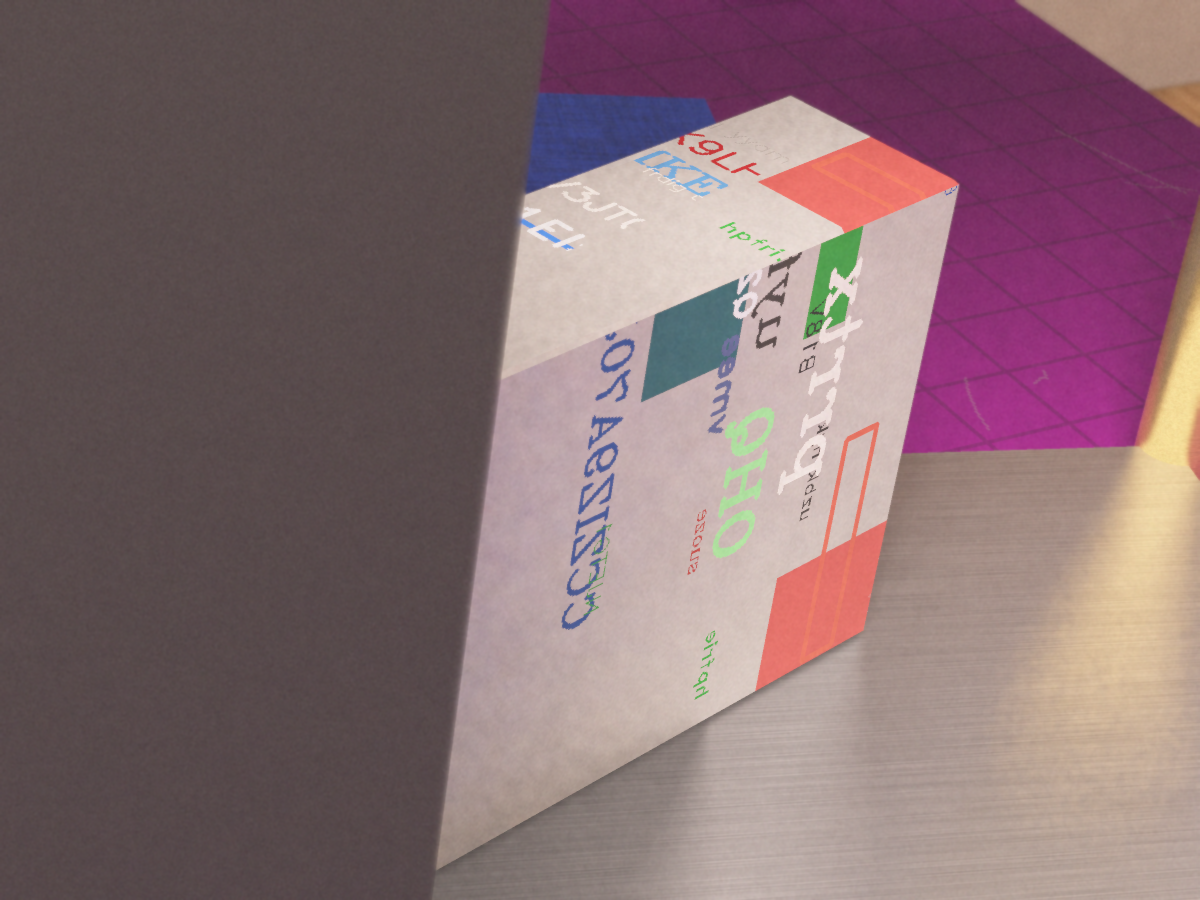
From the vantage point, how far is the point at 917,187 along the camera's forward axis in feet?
1.739

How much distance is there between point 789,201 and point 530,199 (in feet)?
0.144

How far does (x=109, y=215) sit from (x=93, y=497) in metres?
0.025

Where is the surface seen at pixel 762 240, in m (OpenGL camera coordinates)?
(0.026, 0.034, -0.507)

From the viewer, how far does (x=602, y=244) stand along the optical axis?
49.9cm

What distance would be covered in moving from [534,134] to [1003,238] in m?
0.118

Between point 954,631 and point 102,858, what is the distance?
1.112 ft

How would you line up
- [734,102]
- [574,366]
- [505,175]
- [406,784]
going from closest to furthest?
[505,175] → [406,784] → [574,366] → [734,102]

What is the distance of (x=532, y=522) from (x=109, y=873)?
0.718ft

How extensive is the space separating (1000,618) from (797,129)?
110 millimetres

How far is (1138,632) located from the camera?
59.7cm

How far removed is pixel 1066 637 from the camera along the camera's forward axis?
59.3cm

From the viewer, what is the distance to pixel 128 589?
0.255 metres

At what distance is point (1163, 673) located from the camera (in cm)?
58.7

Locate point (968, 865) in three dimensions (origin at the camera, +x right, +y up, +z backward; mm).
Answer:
(62, -70, -532)

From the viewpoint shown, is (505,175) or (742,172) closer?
(505,175)

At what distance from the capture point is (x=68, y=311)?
0.237m

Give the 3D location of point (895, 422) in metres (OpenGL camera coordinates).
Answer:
(0.052, 0.005, -0.557)

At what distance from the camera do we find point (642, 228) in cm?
50.5

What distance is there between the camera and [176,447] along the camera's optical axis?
250mm

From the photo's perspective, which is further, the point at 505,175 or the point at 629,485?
the point at 629,485

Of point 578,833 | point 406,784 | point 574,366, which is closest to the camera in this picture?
point 406,784
